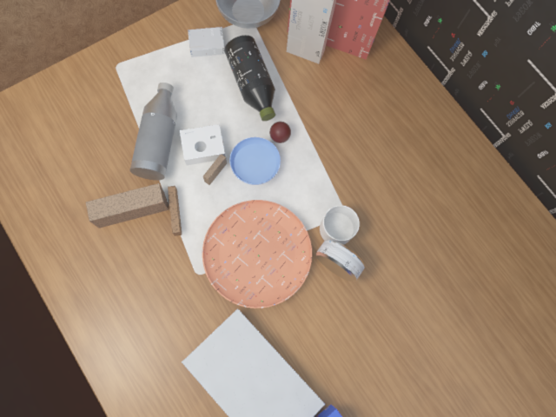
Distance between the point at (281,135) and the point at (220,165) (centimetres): 13.1
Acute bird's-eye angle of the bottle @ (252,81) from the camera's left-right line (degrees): 69
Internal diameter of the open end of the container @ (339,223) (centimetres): 6.3
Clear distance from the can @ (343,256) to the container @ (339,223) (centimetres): 0.6
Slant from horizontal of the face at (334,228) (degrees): 0
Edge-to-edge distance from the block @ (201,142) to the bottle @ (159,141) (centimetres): 1.0
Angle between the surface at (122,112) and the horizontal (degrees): 0
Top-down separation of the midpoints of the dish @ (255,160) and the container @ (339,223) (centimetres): 20.3
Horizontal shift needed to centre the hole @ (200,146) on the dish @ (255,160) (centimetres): 10.7
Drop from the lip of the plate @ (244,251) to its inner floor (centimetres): 1.7
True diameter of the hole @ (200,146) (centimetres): 2.3
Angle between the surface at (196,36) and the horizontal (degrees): 0
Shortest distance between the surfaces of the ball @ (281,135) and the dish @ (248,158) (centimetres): 0.7
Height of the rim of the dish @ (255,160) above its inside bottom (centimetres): 1.7
